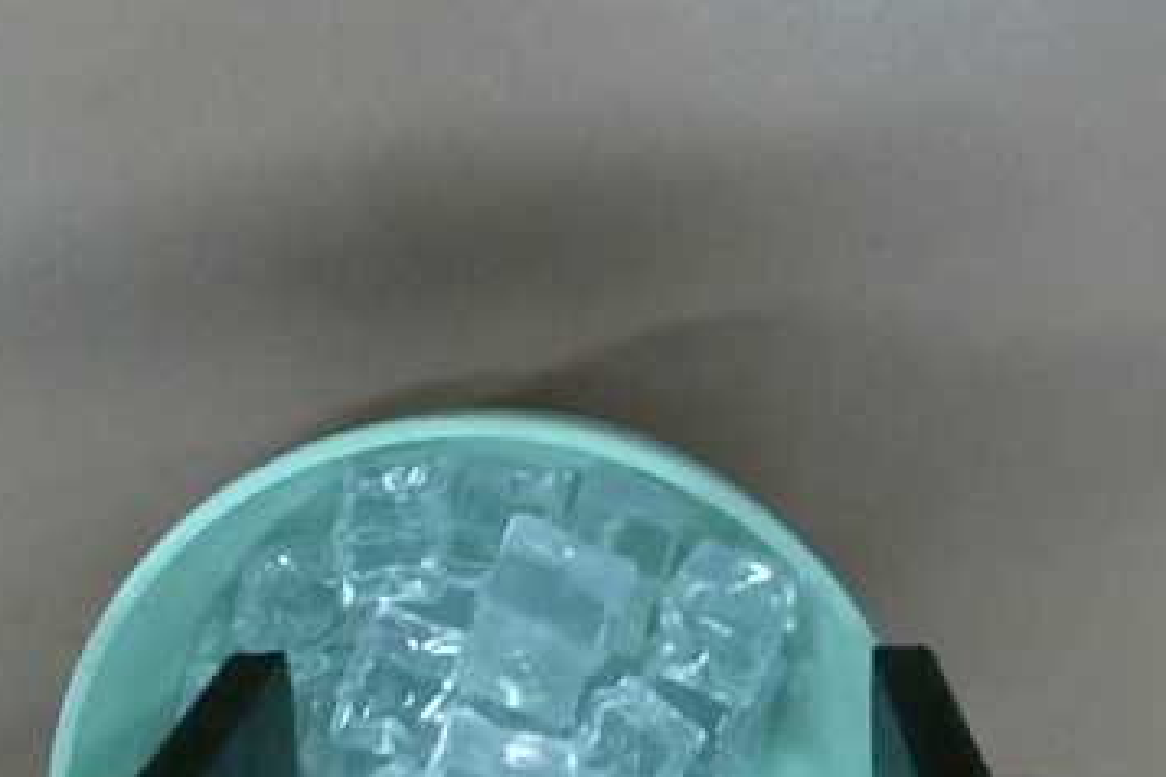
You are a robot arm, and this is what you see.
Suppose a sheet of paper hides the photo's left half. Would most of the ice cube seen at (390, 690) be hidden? yes
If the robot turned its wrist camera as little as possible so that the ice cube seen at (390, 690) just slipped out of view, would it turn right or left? right
